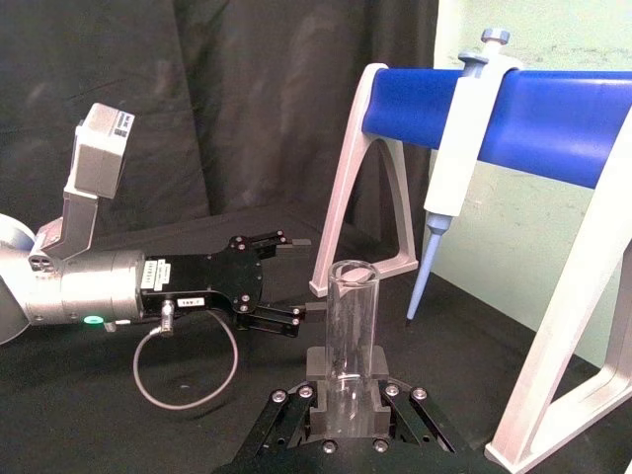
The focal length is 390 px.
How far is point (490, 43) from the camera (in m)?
0.277
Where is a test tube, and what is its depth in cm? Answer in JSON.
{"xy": [354, 283], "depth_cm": 12.9}
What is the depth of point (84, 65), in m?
0.568
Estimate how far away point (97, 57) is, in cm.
57.0
